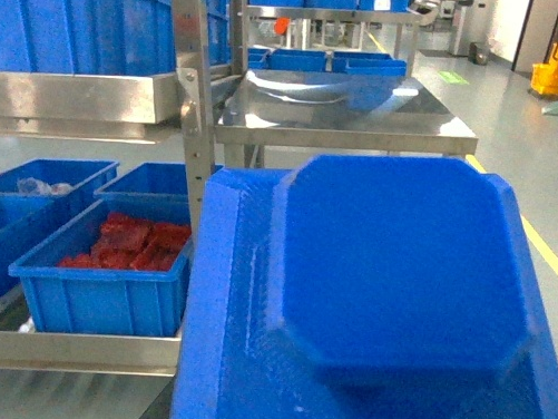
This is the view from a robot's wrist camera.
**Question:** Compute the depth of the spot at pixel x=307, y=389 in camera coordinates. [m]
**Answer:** Around 0.062 meters

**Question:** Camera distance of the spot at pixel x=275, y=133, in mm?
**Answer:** Around 951 millimeters

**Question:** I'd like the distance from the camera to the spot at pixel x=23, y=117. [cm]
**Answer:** Around 74.1 centimeters

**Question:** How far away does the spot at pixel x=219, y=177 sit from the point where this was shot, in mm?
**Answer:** Around 80 millimeters

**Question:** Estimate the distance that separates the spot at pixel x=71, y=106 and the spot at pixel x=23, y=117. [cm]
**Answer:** Around 8.3 centimeters

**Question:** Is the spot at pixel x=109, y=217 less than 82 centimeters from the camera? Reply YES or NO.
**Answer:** NO

